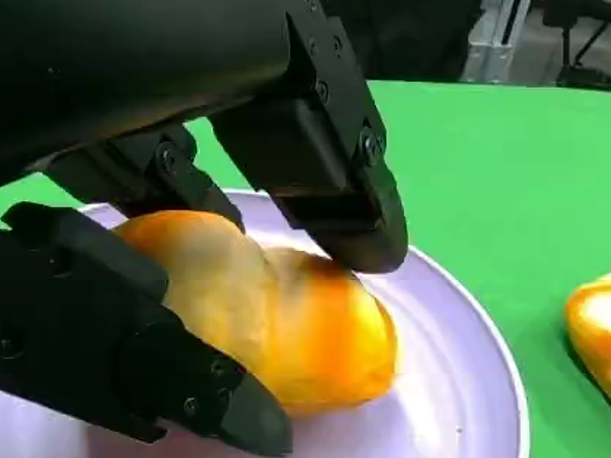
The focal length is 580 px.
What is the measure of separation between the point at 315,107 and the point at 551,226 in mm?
257

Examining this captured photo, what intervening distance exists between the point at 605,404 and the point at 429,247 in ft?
0.365

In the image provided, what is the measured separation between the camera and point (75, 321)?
0.295 ft

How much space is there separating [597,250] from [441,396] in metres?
0.161

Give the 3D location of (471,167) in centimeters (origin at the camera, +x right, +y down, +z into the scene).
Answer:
(11.1, -4.2, 38.7)

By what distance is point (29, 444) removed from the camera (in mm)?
174

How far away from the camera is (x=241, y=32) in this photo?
0.261 feet

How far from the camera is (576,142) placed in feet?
1.459

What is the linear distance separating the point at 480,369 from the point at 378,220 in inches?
3.82

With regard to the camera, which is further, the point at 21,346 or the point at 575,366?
the point at 575,366

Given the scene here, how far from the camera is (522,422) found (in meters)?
0.176

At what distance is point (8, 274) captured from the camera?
3.24 inches

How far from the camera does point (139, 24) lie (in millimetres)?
67

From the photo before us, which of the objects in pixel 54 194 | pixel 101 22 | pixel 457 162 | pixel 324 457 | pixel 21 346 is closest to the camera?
pixel 101 22

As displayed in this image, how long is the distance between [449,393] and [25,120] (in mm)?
184

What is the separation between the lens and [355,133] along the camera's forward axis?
0.128 meters

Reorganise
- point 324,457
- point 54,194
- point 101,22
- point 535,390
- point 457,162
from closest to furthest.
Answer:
1. point 101,22
2. point 324,457
3. point 535,390
4. point 54,194
5. point 457,162

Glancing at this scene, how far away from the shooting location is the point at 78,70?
6.2 cm

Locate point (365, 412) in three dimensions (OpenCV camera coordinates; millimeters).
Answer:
(21, 64, 201)

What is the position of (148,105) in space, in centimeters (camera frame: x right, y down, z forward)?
(-1.9, -1.5, 7.0)

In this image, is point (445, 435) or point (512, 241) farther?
point (512, 241)
